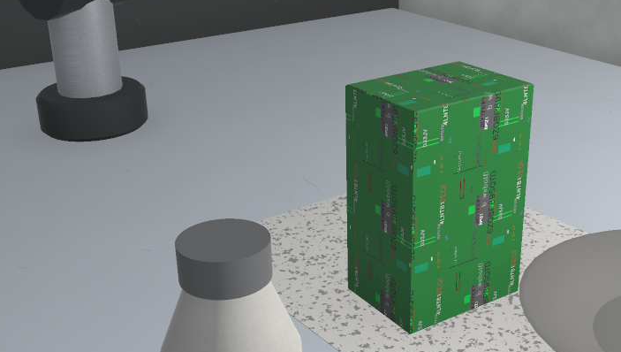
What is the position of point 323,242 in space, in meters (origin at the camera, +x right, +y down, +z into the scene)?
(0.009, 0.043, 0.538)

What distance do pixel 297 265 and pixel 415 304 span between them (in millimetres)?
101

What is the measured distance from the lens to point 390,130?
409 millimetres

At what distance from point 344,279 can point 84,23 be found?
1.177 ft

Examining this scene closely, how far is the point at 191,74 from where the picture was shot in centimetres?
92.3

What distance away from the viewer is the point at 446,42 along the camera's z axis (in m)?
1.024

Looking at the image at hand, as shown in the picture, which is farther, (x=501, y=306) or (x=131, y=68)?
(x=131, y=68)

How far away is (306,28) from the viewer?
44.08 inches

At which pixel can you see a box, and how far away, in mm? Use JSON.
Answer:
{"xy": [435, 190], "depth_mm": 413}

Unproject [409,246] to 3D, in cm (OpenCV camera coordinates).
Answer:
(5.0, 3.5, 41.8)

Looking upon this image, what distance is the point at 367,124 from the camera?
426mm

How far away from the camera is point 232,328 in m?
0.254

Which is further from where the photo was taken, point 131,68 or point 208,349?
point 131,68

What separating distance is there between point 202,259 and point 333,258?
275 mm

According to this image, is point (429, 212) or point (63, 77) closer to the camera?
point (429, 212)

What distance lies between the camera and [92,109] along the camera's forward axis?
71.6 centimetres

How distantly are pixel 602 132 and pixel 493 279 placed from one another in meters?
0.311

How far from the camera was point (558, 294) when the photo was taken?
44.4 centimetres
